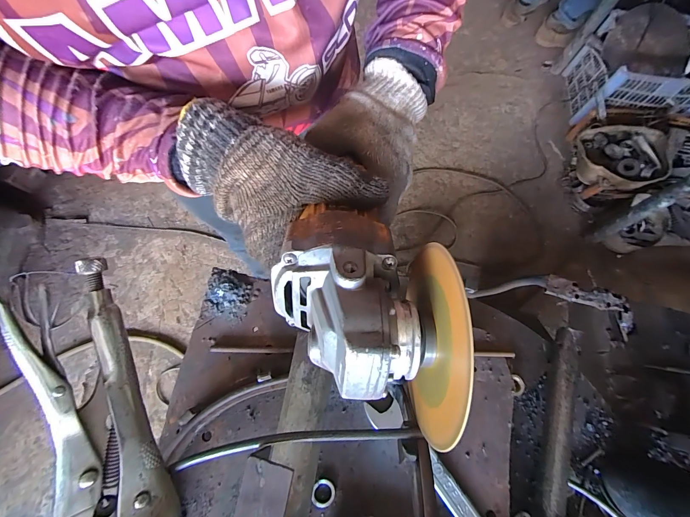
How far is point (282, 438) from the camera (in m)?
0.180
